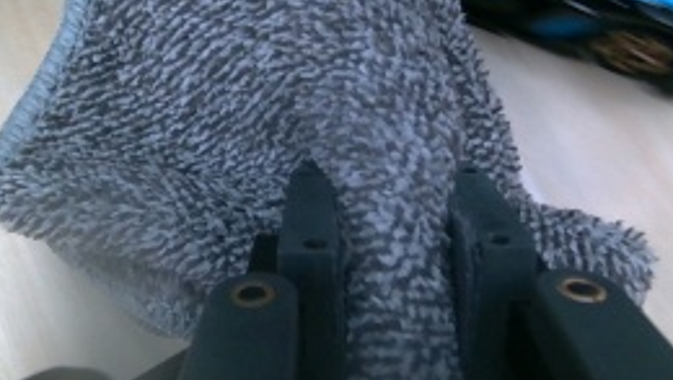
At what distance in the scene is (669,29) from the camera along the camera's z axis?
127mm

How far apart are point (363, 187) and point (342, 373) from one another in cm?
2.6

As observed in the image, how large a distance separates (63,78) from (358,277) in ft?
0.196

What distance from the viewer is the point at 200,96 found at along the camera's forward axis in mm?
94

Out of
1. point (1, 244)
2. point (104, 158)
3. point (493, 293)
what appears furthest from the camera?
point (1, 244)

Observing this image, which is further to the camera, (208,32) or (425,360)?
(208,32)

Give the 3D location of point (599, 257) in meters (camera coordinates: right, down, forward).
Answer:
(0.040, 0.010, 0.085)

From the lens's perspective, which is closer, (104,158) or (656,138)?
(104,158)

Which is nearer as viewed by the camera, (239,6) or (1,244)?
(239,6)

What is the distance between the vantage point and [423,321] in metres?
0.073

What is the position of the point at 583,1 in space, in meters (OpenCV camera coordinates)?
(0.059, -0.045, 0.131)

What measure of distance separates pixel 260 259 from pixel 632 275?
2.21 inches

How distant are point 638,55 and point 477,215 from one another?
9.1cm

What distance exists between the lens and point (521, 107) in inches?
5.80

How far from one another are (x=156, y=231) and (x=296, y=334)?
3.4 cm

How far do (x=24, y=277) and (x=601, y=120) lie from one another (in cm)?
15.3

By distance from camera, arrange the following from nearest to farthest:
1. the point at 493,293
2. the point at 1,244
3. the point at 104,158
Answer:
1. the point at 493,293
2. the point at 104,158
3. the point at 1,244

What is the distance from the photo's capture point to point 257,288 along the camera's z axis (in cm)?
6.7

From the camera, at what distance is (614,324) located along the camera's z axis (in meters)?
0.061

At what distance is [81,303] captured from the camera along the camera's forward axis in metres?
0.140

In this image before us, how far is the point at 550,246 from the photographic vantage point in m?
0.086

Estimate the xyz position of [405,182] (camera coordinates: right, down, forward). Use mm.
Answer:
(10, -1, 82)

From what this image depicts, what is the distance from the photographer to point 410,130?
8.6cm
